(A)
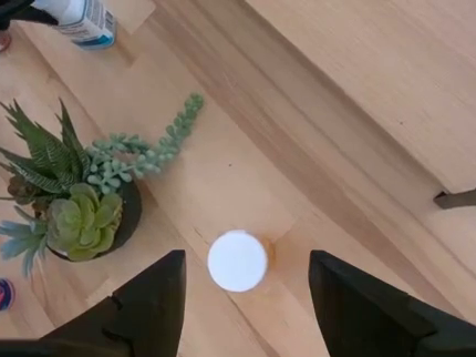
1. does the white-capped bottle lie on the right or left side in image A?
left
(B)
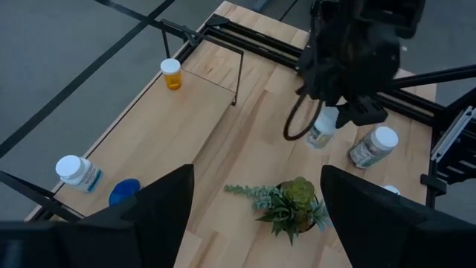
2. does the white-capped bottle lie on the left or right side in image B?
left
